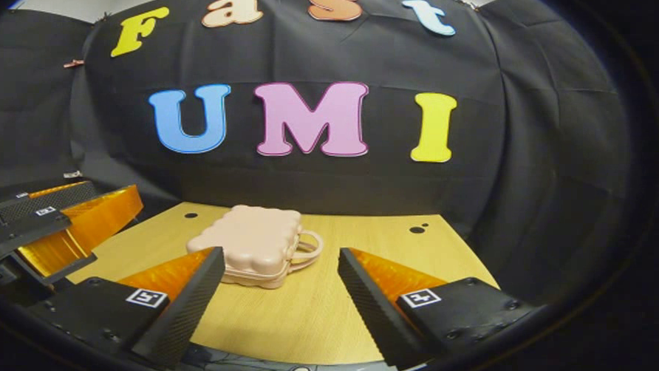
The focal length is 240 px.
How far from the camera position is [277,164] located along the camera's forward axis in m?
0.81

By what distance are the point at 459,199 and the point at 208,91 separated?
1070 mm

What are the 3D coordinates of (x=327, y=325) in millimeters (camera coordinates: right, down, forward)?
(15, 318, 396)

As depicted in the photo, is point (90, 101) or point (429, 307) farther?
point (90, 101)

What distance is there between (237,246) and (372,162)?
0.54 m

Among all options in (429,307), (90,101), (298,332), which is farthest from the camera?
(90,101)

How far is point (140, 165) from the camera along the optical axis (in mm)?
754

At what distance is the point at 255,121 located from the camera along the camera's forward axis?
2.443 ft

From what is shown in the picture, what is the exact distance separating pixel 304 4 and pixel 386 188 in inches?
33.14

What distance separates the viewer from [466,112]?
75.0 cm

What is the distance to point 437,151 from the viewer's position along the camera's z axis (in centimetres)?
79.5

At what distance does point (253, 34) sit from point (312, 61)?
0.24 m

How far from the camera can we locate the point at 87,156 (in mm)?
629

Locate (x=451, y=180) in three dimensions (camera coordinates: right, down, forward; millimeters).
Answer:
(481, -9, 838)

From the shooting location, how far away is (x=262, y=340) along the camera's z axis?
0.34 metres

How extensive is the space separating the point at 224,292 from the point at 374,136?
2.247 ft

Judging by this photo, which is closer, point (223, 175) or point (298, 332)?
point (298, 332)

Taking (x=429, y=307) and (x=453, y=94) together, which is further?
(x=453, y=94)

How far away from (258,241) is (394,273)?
0.46 meters

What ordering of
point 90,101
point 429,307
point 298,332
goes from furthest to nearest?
point 90,101 → point 298,332 → point 429,307

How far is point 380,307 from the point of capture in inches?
3.62

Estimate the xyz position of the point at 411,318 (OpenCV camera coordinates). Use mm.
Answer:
(37, 61, 77)

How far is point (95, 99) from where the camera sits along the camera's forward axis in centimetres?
61.0
